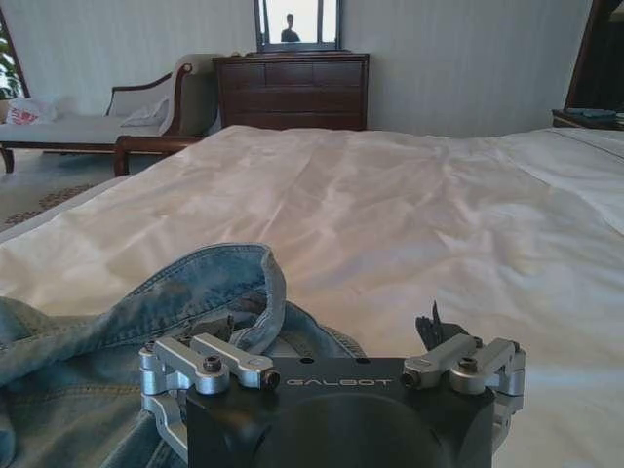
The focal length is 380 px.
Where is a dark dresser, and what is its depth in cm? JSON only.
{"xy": [291, 90], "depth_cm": 286.2}
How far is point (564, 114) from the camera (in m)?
1.942
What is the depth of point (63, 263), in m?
0.588
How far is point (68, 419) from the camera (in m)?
0.348
